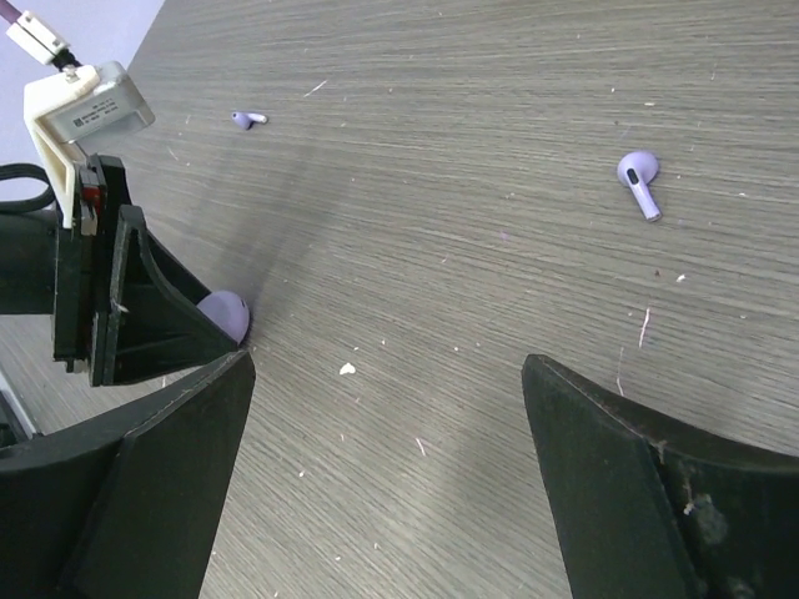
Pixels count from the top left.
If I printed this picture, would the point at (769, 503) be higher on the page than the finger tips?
No

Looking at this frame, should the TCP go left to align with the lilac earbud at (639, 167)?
No

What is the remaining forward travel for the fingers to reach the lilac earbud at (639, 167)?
~10.0 cm

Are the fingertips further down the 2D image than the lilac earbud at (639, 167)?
Yes

